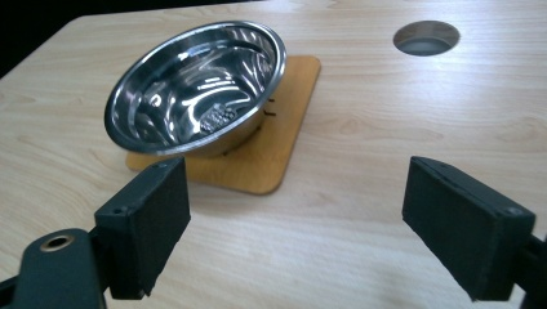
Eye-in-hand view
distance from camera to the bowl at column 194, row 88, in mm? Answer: 247 millimeters
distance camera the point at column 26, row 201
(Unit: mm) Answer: 244 millimeters
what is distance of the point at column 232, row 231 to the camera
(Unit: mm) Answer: 178 millimeters
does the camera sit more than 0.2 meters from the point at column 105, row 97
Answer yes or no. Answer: Yes
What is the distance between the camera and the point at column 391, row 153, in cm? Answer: 18 centimeters
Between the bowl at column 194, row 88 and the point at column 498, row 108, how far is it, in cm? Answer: 23 centimeters
